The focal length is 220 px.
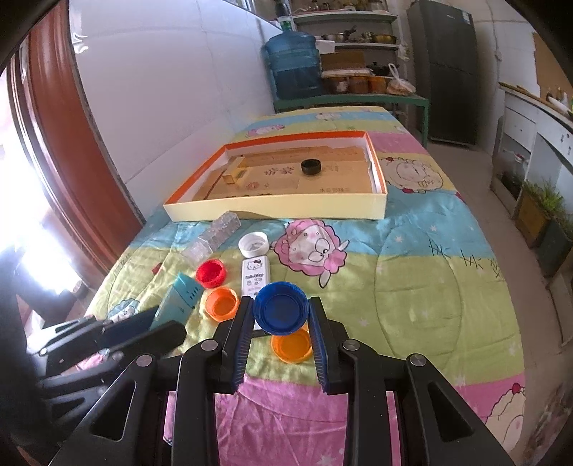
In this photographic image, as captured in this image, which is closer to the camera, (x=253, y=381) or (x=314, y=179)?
(x=253, y=381)

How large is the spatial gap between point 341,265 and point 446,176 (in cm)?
25.6

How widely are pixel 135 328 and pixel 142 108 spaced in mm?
401

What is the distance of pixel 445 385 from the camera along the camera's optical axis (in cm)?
4.9

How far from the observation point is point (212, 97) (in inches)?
19.92

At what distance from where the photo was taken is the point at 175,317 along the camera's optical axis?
130 millimetres

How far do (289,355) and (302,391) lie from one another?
28 millimetres

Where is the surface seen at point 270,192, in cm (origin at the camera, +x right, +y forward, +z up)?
(-1.9, 30.8, 7.4)

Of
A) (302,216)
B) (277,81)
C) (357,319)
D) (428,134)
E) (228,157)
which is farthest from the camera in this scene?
(428,134)

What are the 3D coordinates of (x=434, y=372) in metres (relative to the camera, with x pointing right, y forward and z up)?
(0.056, 0.057, -0.048)

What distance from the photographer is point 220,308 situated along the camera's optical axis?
0.611 ft

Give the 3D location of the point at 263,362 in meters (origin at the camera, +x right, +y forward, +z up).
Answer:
(-0.015, 0.147, -0.088)

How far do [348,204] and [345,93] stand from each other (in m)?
1.050

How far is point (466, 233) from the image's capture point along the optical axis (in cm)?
18.9

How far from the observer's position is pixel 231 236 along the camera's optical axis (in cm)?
26.1

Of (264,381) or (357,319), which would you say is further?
(357,319)

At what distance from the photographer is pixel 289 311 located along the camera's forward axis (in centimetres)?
12.0

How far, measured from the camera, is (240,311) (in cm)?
10.5

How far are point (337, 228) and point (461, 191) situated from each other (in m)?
1.363

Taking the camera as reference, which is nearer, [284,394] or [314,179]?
[284,394]

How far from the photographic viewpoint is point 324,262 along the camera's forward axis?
0.204 m

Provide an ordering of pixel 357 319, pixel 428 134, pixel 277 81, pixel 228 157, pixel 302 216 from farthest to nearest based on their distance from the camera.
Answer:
1. pixel 428 134
2. pixel 277 81
3. pixel 228 157
4. pixel 302 216
5. pixel 357 319

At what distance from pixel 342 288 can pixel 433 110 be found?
2132 mm
